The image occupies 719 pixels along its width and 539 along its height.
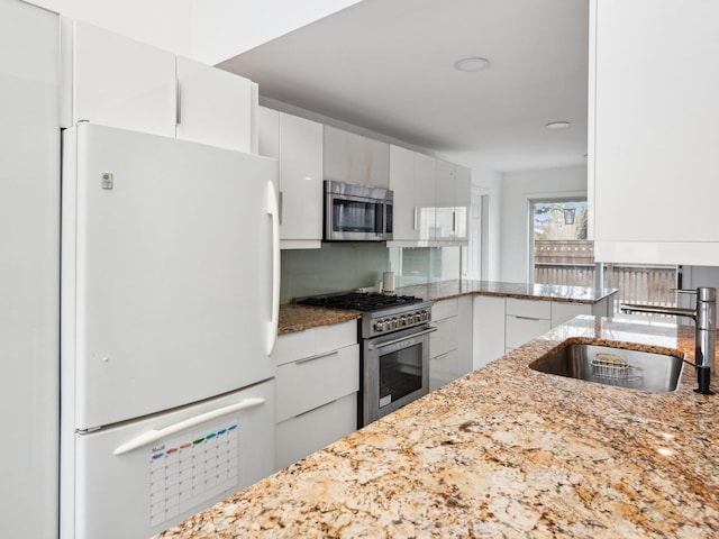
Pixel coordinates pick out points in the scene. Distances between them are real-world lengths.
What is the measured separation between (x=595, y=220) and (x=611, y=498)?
0.56 metres

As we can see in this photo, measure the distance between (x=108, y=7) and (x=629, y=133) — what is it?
2.43 meters

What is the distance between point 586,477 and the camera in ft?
2.74

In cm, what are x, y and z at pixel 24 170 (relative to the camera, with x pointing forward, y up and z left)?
(138, 30, 103)

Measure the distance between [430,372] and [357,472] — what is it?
2.86 metres

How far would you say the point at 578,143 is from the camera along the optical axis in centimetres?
445

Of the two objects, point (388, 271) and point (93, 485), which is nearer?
point (93, 485)

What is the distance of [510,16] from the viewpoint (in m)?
1.93

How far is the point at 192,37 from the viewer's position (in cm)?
256

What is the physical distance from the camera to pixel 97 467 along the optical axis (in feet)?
4.82

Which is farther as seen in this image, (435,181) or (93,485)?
(435,181)

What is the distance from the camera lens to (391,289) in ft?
12.7

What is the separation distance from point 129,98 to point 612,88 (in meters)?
1.59

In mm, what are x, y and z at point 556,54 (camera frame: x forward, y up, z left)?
(2324, 1104, -1012)

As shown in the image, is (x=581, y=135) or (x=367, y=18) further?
(x=581, y=135)

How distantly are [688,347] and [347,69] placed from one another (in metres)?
2.13

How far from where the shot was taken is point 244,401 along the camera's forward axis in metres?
1.88

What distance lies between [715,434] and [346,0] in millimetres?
1900

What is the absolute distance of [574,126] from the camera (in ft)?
12.5

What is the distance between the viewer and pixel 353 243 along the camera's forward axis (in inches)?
148

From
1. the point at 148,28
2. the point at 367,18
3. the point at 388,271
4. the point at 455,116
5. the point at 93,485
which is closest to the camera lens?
the point at 93,485

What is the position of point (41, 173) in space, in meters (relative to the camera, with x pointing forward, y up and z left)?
(1.43, 0.30, 1.00)

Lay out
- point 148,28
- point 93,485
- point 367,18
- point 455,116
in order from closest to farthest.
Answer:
point 93,485 < point 367,18 < point 148,28 < point 455,116
